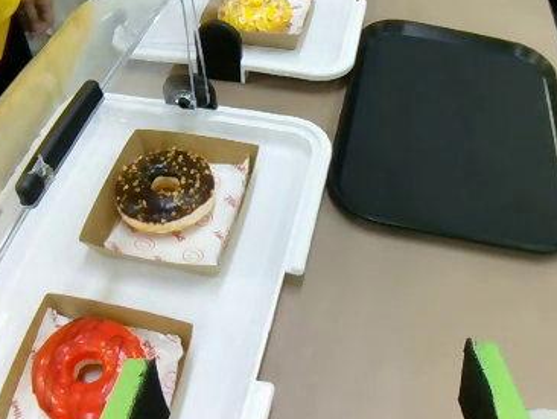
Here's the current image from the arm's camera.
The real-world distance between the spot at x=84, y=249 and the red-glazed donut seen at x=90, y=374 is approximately 14 cm.
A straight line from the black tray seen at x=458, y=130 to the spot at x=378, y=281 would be 23 cm long.
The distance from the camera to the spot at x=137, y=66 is 67 cm.
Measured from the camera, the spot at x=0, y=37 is 71 cm away.
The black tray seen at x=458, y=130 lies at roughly 59 cm from the camera.
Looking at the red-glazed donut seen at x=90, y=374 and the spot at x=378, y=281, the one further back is the spot at x=378, y=281.
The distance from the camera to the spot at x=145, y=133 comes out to 54 cm.
